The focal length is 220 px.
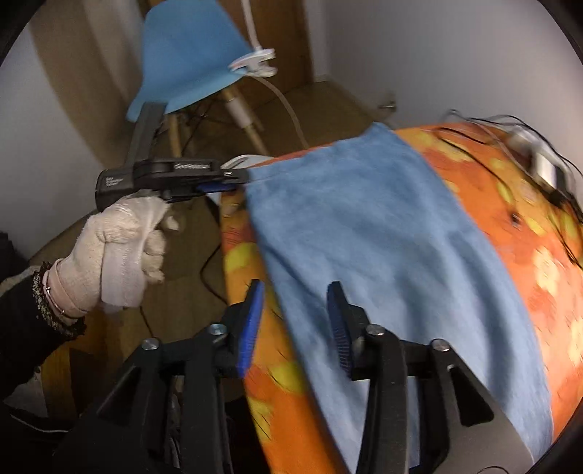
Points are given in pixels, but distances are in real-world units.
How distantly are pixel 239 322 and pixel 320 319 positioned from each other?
10.4 centimetres

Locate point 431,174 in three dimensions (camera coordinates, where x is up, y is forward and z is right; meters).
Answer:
(0.072, 0.221, 0.168)

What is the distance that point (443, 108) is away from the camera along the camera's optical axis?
44.5cm

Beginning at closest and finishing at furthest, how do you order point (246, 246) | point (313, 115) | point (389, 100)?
point (246, 246)
point (389, 100)
point (313, 115)

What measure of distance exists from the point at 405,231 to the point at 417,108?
2.046 feet

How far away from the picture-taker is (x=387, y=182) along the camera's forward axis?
0.226 m

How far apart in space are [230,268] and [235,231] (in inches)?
1.74

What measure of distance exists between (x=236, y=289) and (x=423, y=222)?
195 millimetres

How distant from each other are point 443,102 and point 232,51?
2.058 ft

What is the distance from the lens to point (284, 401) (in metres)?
0.147

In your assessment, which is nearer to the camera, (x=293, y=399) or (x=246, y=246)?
(x=293, y=399)

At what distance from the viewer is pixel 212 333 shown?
0.241 ft

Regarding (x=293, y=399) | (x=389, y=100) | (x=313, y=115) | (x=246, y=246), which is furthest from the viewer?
(x=313, y=115)

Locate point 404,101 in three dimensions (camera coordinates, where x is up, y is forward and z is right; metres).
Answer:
(0.464, 0.607, 0.397)

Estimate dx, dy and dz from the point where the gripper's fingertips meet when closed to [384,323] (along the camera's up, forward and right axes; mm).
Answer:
(-35, 28, 74)

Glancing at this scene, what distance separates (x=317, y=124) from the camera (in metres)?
0.914

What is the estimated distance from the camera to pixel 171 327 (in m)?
0.628

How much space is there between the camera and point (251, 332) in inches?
3.24

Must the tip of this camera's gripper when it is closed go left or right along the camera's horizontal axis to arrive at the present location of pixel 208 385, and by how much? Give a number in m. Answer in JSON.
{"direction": "left", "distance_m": 0.025}

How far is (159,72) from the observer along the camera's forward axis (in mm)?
492

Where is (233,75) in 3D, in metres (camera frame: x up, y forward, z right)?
(0.406, 0.449, -0.149)

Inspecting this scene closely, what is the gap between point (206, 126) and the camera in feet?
3.653

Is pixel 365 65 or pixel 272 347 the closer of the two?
pixel 272 347

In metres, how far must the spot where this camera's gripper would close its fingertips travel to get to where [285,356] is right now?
0.079

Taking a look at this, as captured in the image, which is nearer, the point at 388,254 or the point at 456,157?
the point at 388,254

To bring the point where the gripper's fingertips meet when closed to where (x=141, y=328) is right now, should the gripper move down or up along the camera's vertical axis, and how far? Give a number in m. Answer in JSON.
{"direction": "down", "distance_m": 0.339}

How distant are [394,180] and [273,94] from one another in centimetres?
127.4
